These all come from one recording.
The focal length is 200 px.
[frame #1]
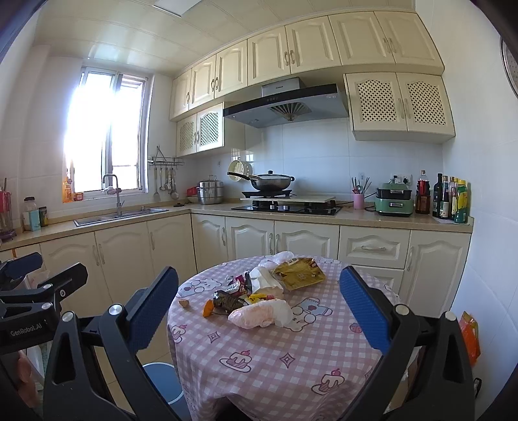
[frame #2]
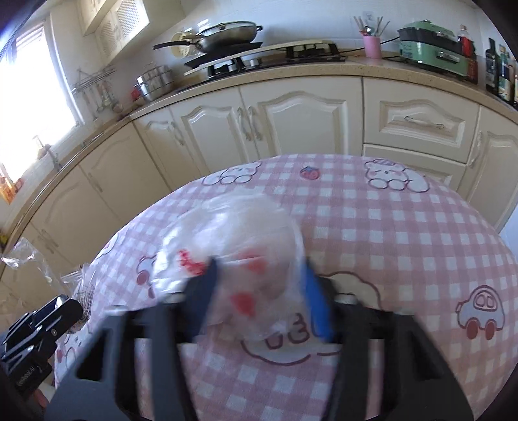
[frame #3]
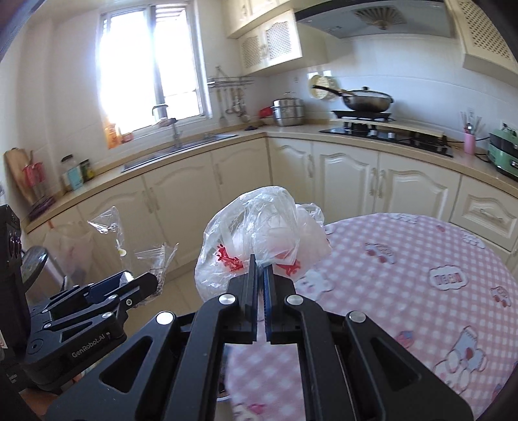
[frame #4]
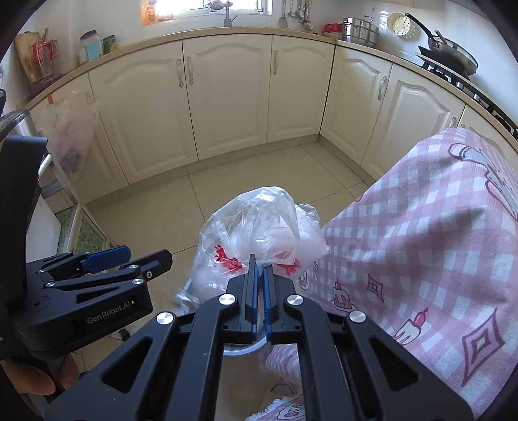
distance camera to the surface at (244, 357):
1.8 ft
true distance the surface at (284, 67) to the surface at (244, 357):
4.3 ft
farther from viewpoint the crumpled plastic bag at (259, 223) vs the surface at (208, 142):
The surface at (208, 142)
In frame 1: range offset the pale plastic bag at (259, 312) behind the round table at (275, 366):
0.3 ft
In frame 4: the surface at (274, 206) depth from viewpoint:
0.5 ft
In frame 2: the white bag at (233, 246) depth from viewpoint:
0.4 ft
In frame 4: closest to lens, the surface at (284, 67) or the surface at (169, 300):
The surface at (169, 300)
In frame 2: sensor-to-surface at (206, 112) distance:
2.4 ft
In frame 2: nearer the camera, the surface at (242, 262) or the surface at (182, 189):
The surface at (242, 262)
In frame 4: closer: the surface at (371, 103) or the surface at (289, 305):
The surface at (289, 305)
